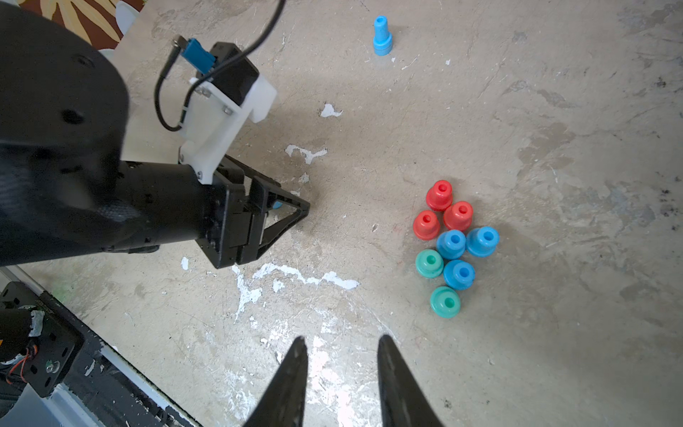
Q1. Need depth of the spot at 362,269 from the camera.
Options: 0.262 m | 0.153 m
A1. 0.262 m

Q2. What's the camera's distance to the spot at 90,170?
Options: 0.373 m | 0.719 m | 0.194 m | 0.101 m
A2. 0.101 m

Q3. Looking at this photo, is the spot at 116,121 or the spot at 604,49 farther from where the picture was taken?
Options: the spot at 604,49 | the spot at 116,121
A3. the spot at 604,49

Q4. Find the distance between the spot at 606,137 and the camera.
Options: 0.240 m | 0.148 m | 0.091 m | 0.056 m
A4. 0.240 m

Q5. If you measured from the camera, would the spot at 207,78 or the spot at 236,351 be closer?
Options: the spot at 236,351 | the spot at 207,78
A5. the spot at 207,78

